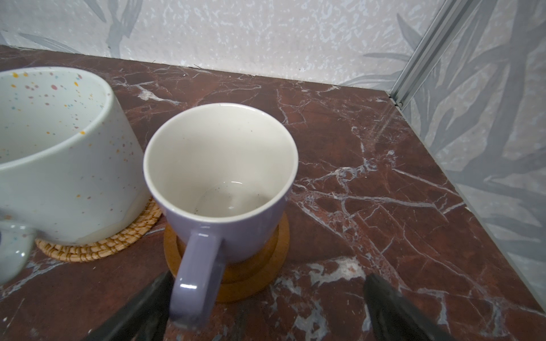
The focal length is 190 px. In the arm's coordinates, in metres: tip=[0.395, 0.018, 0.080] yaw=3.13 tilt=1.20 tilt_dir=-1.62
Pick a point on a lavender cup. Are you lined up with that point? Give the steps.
Lavender cup: pixel (225, 230)
Where the gripper would land if lowered straight down: (254, 308)
Offset right in the image ≈ -0.020 m
Offset up in the image ≈ 0.017 m
Image right, in the arm's axes = (cos(yaw), sin(yaw)) = (cos(3.13), sin(3.13)) = (-1.000, 0.012)
Image up, in the arm's axes = (-sin(yaw), cos(yaw)) = (-0.012, -1.000)
Move = offset right · image right + offset up · image up = -0.020 · (-1.000, 0.012) + 0.017 · (-0.012, -1.000) = (0.020, -0.017) m
New position = tip + move = (0.395, 0.018) + (0.020, -0.017) = (0.415, 0.001) m
Distance to move = √(0.020² + (-0.017)²) = 0.026 m
Lined up (within 0.02 m)? 0.026 ≥ 0.02, so no
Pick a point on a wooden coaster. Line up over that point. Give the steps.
Wooden coaster: pixel (274, 251)
Where the gripper would land if lowered straight down: (254, 308)
Offset right in the image ≈ 0.016 m
Offset up in the image ≈ 0.036 m
Image right, in the arm's axes = (cos(yaw), sin(yaw)) = (cos(3.13), sin(3.13)) = (-1.000, 0.012)
Image up, in the arm's axes = (-sin(yaw), cos(yaw)) = (-0.012, -1.000)
Move = offset right · image right + offset up · image up = 0.016 · (-1.000, 0.012) + 0.036 · (-0.012, -1.000) = (-0.016, -0.036) m
New position = tip + move = (0.395, 0.018) + (-0.016, -0.036) = (0.379, -0.018) m
Distance to move = √((-0.016)² + (-0.036)²) = 0.039 m
Lined up before moving (within 0.02 m)? 0.039 ≥ 0.02, so no
